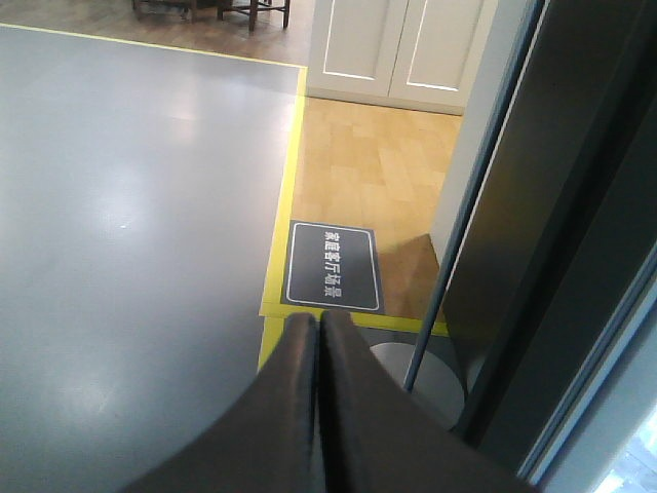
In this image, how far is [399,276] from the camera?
162.4cm

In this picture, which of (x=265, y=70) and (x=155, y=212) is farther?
(x=265, y=70)

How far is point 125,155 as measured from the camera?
209.2 cm

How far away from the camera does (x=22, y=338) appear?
127.0 centimetres

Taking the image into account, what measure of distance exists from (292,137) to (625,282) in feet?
6.827

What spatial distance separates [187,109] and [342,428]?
263.6 centimetres

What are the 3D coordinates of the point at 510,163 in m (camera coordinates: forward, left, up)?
(1.028, -0.389, 0.127)

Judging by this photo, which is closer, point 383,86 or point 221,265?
point 221,265

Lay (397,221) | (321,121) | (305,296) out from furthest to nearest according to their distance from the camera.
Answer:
1. (321,121)
2. (397,221)
3. (305,296)

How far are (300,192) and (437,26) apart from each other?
4.668 ft

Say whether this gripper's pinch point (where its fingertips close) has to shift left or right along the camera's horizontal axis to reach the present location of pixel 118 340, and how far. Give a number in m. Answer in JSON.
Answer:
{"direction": "left", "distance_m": 0.501}

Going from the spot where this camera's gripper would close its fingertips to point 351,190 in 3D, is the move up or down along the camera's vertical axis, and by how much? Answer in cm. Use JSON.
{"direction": "up", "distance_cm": 17.6}

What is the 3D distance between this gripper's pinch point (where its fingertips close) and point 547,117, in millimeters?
915

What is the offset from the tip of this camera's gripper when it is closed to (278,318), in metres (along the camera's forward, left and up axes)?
(1.281, 0.105, -0.224)

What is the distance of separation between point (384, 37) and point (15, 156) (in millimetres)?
1890

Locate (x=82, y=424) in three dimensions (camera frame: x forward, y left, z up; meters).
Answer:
(1.099, 0.500, -0.422)

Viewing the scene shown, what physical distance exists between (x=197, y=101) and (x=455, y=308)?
1837 millimetres

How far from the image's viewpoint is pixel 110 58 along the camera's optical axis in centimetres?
305.8

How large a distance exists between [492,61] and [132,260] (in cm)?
120.3

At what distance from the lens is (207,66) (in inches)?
123.86

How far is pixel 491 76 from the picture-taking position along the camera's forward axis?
143.2 cm

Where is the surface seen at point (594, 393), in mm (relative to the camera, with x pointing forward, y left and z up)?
(373, -201, -121)

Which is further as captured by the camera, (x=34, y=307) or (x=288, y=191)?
(x=288, y=191)

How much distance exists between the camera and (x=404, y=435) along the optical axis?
70 millimetres

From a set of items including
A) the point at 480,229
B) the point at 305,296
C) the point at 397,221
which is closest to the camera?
the point at 480,229

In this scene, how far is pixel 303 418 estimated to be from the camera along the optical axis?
7.5cm

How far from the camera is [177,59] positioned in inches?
125.91
